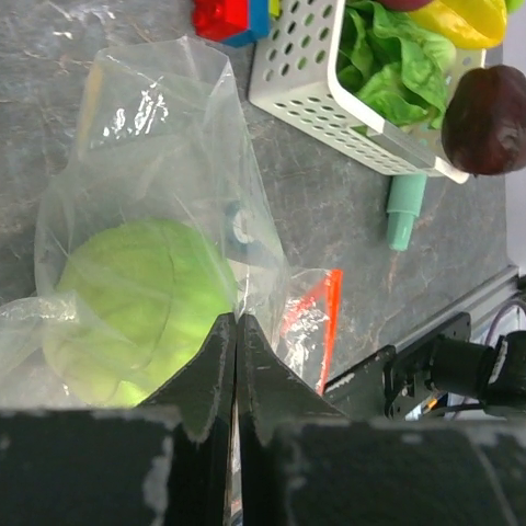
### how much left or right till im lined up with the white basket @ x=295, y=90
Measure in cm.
3.7 cm to the right.

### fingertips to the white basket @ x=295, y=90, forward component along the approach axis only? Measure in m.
About 0.203 m.

